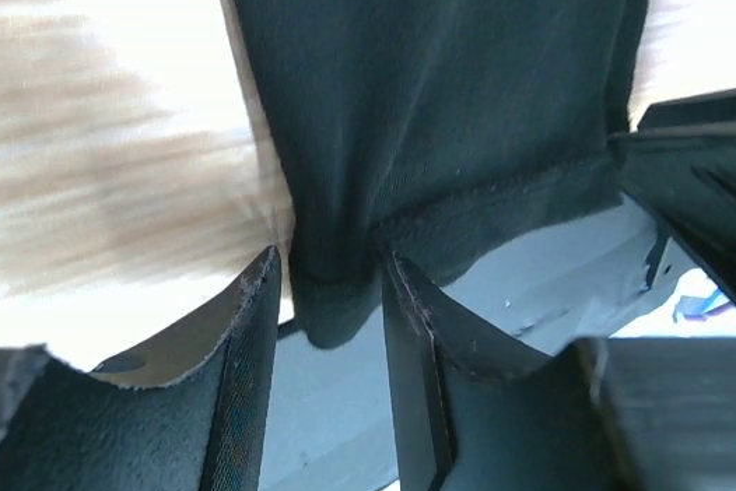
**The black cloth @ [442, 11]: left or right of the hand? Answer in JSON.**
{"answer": "right"}

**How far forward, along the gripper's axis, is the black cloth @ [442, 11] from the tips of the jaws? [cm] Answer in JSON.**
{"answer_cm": 4.4}

